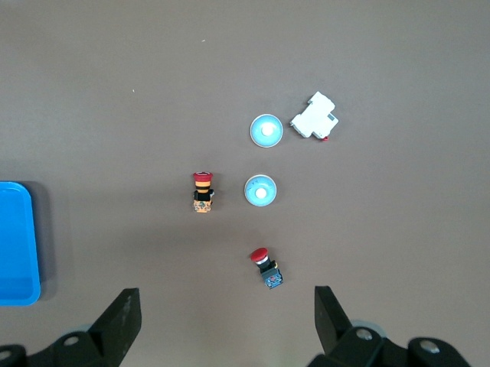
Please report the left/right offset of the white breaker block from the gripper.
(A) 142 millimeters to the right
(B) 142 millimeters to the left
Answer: A
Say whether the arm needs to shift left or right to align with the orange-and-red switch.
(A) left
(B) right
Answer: A
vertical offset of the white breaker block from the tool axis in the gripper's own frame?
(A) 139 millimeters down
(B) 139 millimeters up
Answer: B
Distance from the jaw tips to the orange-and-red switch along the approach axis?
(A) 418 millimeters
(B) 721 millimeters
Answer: A
